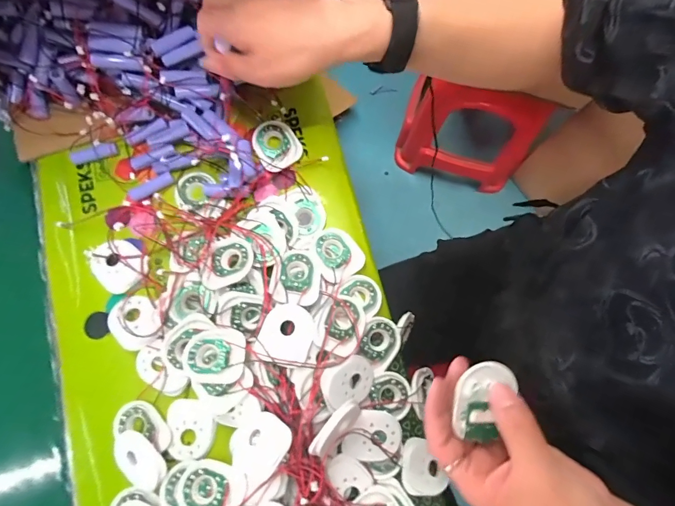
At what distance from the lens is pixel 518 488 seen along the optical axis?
0.823 feet

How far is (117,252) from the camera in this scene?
410mm

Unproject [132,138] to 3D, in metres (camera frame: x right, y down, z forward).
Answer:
(-0.235, -0.131, 0.437)

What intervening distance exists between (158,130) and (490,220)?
1022mm

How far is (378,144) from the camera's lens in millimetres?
1282

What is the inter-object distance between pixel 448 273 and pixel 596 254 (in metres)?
0.177

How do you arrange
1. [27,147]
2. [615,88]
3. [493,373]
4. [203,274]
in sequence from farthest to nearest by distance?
[27,147] → [203,274] → [615,88] → [493,373]

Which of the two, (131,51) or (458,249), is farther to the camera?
(458,249)

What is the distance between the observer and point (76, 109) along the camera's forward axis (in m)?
0.445

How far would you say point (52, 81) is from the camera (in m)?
0.406

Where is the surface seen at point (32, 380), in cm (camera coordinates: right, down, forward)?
(-58.2, 24.3, 72.8)

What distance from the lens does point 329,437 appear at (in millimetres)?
339

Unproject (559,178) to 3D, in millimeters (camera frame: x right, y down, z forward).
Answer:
(593, -200, 1020)

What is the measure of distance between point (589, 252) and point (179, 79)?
461 millimetres

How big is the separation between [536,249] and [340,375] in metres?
0.300

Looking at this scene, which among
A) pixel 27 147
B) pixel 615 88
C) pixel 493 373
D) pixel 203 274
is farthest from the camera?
pixel 27 147

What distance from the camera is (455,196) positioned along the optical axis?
1.239m

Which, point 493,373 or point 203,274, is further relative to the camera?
point 203,274

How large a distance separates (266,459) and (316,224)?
0.234 m

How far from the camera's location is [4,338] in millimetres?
728

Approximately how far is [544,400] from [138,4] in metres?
0.599

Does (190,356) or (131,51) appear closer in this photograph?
(190,356)

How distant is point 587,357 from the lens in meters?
0.335
